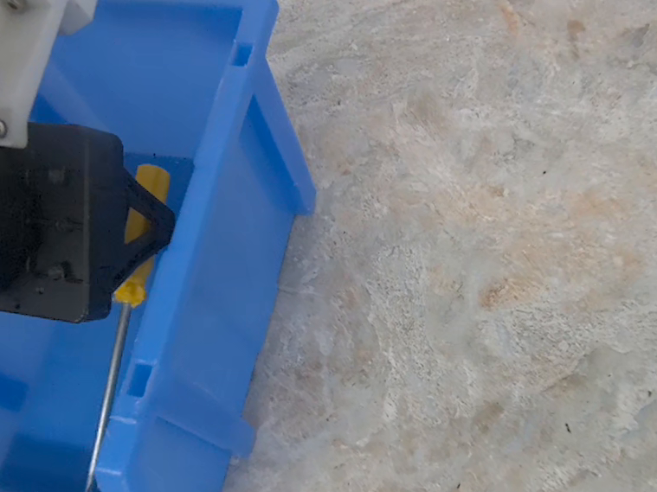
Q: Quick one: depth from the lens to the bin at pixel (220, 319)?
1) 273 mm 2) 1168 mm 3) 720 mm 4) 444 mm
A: 1) 273 mm
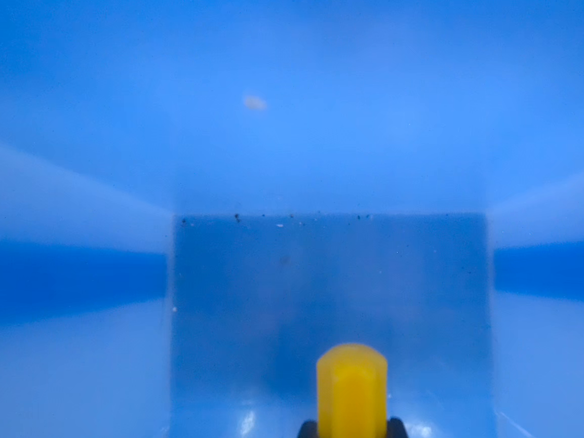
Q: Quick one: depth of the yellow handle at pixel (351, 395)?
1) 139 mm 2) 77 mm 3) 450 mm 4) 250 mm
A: 2) 77 mm
